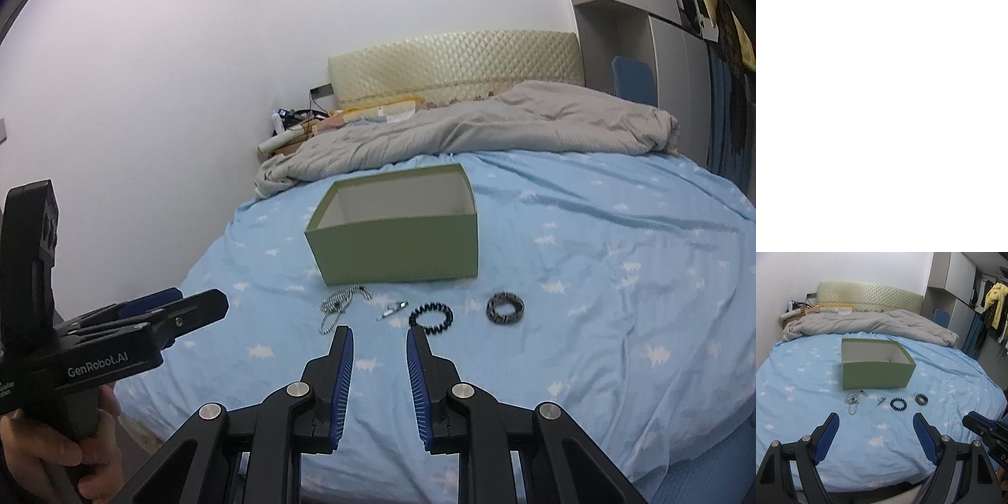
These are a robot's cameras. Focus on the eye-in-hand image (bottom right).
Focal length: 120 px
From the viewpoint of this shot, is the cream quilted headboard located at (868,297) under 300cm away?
Yes.
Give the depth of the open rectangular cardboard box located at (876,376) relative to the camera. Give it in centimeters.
38.4cm.
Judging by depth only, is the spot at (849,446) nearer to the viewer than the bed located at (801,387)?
Yes.
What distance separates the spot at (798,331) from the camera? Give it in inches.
24.2in.
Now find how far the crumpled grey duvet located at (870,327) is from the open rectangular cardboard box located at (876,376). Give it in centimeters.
59.1cm.
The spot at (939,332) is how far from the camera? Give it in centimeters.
105.1cm.
